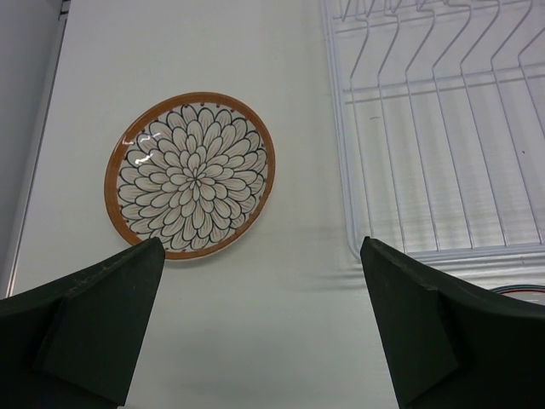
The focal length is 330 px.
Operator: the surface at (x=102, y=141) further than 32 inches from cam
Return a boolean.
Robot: false
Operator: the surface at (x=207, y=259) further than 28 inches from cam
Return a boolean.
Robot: false
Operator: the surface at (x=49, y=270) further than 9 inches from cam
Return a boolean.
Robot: true
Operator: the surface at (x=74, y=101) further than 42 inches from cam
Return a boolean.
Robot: false
